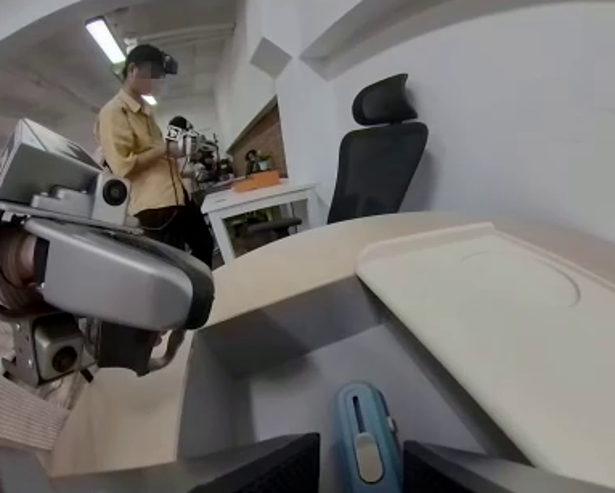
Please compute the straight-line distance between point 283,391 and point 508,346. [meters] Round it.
That's roughly 0.15 meters.

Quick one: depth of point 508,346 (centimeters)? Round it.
That's 8 centimeters.

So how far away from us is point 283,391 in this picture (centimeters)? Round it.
15 centimeters from the camera.

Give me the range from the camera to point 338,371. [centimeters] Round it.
About 16 centimeters.

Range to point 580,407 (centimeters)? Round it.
I'd say 4 centimeters.

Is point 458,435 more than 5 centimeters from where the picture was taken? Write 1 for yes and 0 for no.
1

